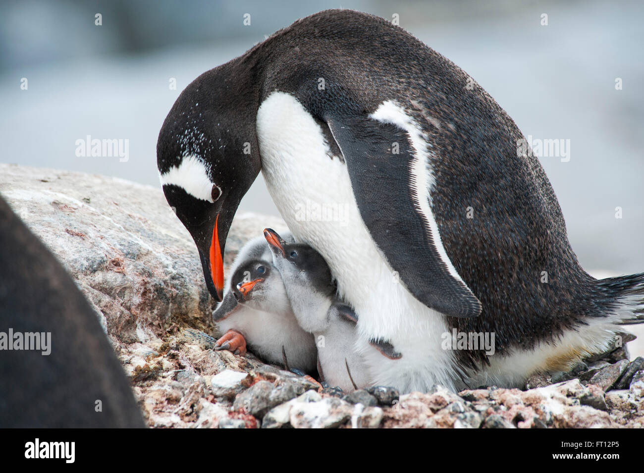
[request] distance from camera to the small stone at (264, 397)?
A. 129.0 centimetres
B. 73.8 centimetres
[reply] B
